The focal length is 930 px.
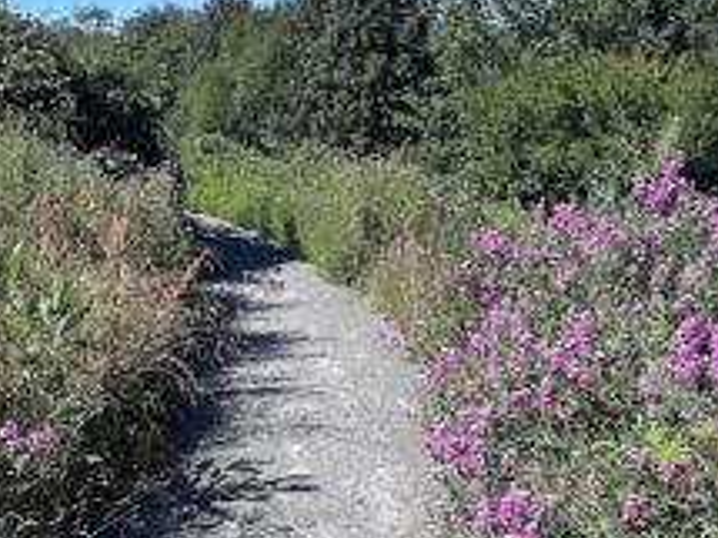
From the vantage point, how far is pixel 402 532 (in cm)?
391

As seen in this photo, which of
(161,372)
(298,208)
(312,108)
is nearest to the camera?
(161,372)

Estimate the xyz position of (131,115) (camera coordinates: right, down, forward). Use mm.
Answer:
(-3064, -2029, 12551)

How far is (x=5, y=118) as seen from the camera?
10496 millimetres

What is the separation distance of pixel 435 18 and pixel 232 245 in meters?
20.2

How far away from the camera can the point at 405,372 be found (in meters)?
6.52

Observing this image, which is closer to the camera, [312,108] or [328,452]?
[328,452]

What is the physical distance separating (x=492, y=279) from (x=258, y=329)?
111 inches

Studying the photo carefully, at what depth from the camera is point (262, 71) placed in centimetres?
3497

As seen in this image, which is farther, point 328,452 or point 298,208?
point 298,208

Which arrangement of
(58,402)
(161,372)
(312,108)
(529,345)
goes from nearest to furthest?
(58,402)
(529,345)
(161,372)
(312,108)

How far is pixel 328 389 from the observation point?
606 centimetres

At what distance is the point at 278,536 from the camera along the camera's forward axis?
12.6ft

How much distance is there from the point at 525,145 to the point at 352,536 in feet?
49.5

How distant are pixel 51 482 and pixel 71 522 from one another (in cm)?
28

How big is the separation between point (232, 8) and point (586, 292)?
49.9m

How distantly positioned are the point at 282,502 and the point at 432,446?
0.79 m

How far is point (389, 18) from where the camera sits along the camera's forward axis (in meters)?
27.2

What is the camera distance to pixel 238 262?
12.4m

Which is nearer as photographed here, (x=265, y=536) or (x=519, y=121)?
(x=265, y=536)

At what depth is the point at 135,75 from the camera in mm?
13558

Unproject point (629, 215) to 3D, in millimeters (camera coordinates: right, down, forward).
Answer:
(1568, -290, 5708)

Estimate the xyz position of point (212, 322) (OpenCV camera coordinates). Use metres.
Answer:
(-1.19, 0.44, 7.42)
